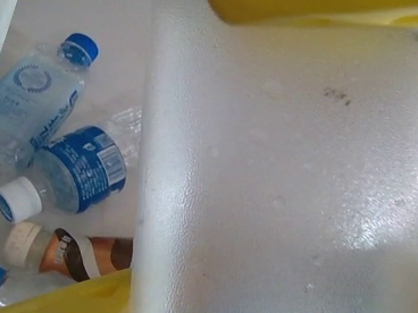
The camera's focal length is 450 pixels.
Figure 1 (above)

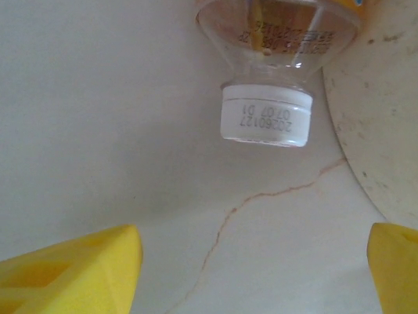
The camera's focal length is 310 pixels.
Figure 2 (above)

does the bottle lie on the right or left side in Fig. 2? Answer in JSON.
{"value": "right"}
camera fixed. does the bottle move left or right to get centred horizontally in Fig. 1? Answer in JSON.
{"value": "right"}
